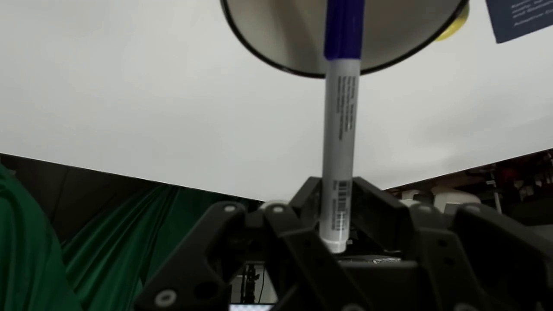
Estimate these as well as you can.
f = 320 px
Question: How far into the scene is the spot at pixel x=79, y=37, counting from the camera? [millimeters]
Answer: Approximately 273 mm.

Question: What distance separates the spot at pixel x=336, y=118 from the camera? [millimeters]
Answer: Close to 142 mm.

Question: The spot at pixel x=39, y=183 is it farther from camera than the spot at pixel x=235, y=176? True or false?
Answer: True

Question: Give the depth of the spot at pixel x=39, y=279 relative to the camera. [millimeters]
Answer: Around 2029 mm.

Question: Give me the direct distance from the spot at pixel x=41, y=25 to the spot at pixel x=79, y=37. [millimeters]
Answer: About 27 mm.

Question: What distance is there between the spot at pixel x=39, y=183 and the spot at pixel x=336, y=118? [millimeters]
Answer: I'd say 3000 mm.

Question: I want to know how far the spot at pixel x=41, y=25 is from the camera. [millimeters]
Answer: Roughly 262 mm from the viewpoint.

